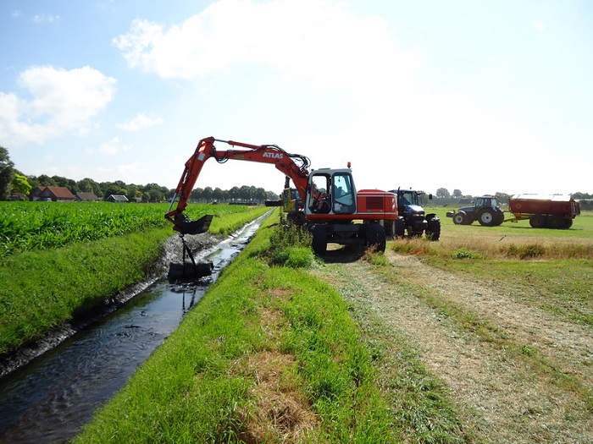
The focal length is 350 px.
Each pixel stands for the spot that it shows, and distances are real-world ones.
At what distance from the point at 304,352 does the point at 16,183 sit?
275 ft

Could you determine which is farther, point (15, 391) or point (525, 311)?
point (525, 311)

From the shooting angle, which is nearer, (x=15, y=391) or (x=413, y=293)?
(x=15, y=391)

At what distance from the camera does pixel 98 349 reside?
7188 millimetres

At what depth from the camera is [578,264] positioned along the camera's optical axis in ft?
38.3

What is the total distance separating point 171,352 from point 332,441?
2.89 metres

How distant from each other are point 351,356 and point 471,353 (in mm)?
1933

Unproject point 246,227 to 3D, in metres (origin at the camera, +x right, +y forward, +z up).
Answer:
(-5.43, 38.31, -0.65)

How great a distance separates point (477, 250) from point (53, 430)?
13.9 meters

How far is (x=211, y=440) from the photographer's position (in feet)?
9.58

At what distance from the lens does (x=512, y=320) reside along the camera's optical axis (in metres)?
6.59

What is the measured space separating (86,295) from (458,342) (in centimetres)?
860

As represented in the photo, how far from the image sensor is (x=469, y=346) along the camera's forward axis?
5371mm

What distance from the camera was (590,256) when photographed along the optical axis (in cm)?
1298

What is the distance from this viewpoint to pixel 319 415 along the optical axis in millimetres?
3357

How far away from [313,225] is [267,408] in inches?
409

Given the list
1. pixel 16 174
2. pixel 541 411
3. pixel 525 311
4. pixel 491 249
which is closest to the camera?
pixel 541 411

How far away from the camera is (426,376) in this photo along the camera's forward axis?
14.2 ft

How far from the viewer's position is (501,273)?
1051 cm

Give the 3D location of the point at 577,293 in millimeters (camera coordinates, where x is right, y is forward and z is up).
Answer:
(6666, 8305, -1689)

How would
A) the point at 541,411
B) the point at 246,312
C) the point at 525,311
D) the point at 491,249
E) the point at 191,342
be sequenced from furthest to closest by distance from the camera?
the point at 491,249
the point at 525,311
the point at 246,312
the point at 191,342
the point at 541,411

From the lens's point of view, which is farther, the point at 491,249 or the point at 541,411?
the point at 491,249

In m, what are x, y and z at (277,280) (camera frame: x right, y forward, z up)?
(-0.44, 8.03, -1.34)
